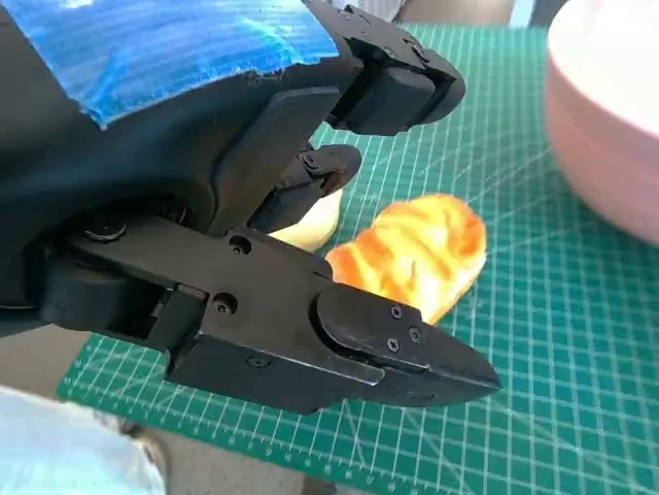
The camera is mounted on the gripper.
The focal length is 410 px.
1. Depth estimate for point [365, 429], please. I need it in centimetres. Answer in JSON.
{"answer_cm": 19.4}
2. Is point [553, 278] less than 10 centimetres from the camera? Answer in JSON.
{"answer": false}
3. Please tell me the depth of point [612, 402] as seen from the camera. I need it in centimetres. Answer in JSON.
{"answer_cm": 18.8}
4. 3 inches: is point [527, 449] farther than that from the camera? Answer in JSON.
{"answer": true}
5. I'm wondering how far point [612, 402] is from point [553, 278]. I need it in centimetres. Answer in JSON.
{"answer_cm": 7.0}
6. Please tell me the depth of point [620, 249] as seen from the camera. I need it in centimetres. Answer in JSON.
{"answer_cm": 23.9}
